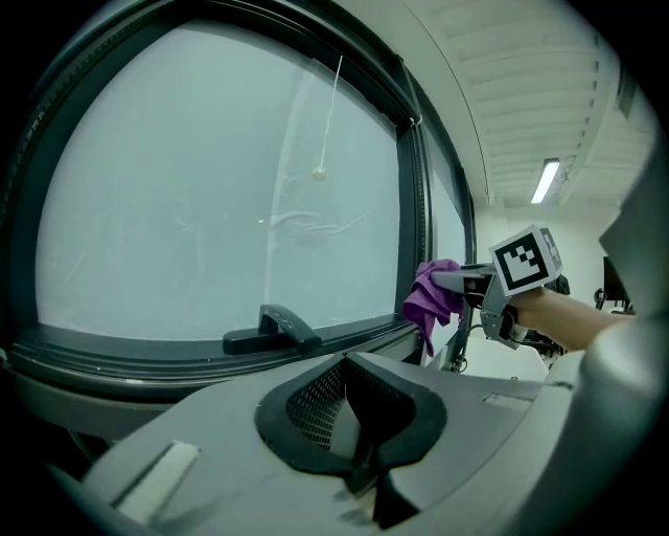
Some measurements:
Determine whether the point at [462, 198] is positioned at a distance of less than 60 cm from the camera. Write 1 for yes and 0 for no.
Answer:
0
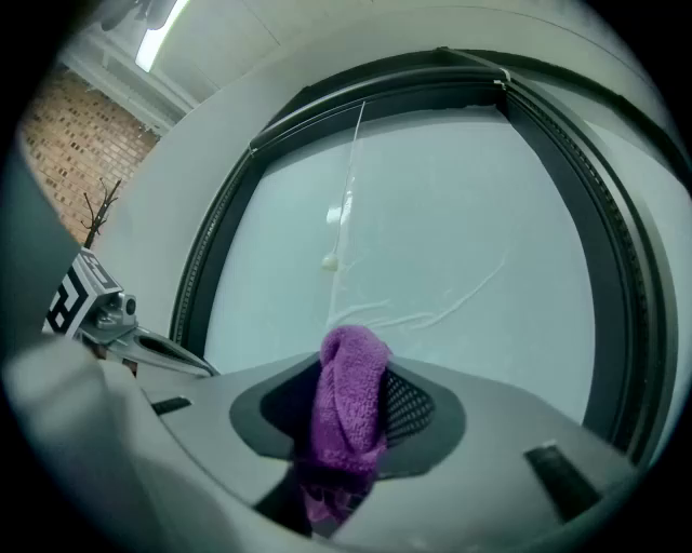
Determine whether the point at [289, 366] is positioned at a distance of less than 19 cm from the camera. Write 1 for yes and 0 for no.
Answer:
1
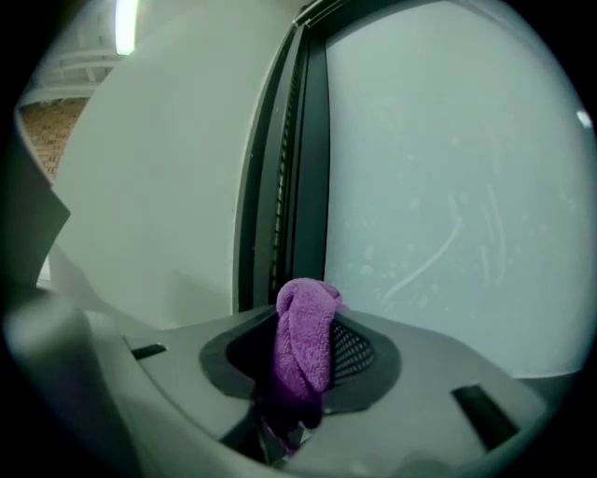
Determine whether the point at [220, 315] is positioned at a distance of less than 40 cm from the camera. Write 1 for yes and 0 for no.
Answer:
1
